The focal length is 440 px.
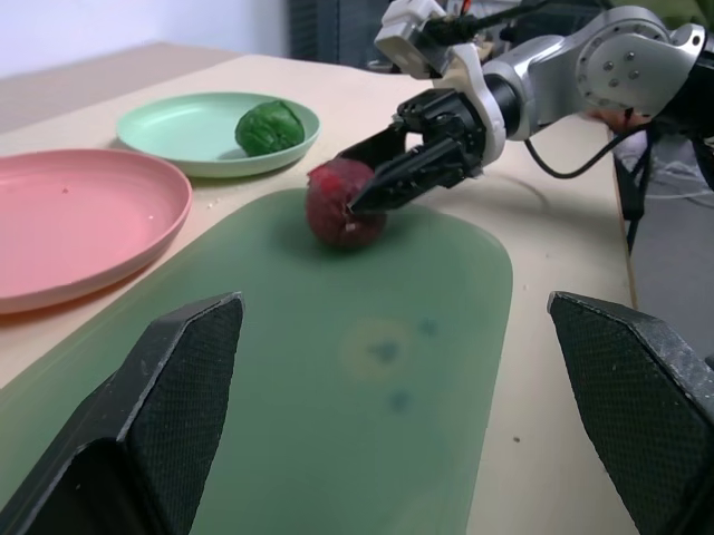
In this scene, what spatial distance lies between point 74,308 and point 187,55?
667 millimetres

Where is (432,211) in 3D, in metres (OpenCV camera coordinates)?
(0.060, -0.047, 0.353)

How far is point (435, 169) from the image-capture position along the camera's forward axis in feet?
0.902

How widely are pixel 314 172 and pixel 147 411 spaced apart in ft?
0.816

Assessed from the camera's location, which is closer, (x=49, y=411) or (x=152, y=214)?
(x=49, y=411)

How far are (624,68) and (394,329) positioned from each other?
8.90 inches

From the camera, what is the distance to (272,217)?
333 millimetres

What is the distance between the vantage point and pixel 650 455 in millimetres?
67

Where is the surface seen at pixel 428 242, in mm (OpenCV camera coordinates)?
(51, -19, 313)

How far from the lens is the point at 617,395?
0.076 metres

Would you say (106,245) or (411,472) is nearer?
(411,472)

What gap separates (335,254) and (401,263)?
0.044 meters

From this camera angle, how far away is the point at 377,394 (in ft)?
0.690

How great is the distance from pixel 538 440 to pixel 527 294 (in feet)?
0.345

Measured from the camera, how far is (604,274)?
0.302m

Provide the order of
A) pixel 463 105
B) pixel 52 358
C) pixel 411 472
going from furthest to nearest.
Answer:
1. pixel 463 105
2. pixel 52 358
3. pixel 411 472

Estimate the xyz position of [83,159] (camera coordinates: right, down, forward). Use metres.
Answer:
(-0.223, -0.090, 0.356)

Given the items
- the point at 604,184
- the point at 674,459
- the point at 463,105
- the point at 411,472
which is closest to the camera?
the point at 674,459

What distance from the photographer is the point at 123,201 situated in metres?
0.338

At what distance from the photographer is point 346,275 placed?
278 millimetres

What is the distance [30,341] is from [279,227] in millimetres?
163

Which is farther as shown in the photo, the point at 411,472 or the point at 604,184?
the point at 604,184

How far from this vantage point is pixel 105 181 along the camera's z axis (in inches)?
13.97
